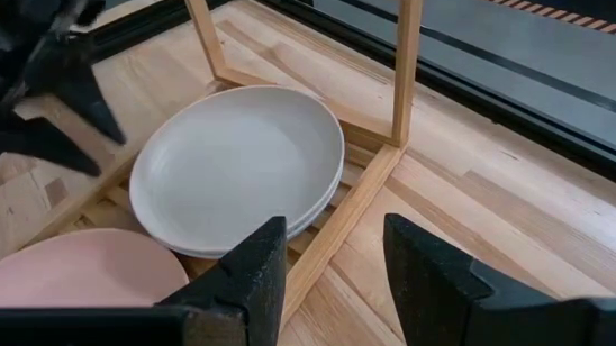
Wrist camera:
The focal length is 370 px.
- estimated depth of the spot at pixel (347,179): 35.0 cm
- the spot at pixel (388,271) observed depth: 9.9 cm
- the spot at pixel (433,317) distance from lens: 7.4 cm
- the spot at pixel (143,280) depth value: 29.6 cm
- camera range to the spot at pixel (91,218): 35.4 cm
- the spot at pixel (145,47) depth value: 56.9 cm
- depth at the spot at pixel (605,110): 149.8 cm
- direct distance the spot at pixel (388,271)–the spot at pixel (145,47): 59.0 cm
